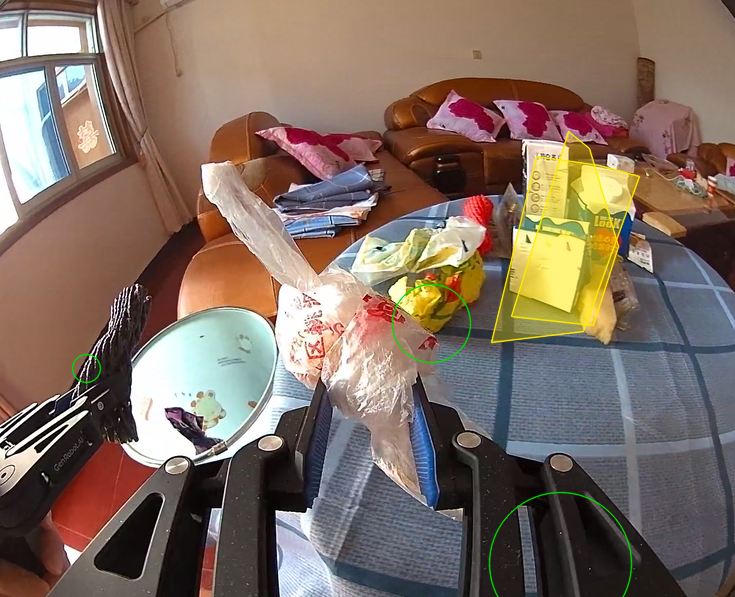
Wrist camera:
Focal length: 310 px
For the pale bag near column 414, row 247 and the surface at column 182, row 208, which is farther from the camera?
surface at column 182, row 208

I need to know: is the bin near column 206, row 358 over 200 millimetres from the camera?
yes

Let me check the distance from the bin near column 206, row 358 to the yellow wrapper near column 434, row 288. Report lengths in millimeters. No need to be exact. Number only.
338

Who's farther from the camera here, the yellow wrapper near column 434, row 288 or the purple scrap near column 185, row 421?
purple scrap

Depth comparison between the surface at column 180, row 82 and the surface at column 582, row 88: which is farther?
surface at column 582, row 88

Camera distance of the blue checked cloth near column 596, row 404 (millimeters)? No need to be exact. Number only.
180

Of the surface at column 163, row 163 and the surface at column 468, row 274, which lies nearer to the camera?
surface at column 468, row 274

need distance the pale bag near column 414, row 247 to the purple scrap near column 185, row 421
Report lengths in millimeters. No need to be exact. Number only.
359

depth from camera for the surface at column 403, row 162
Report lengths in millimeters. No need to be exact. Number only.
1748

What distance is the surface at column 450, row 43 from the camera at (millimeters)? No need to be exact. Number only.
1988

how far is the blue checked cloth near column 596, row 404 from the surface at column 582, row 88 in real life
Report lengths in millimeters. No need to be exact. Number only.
3621

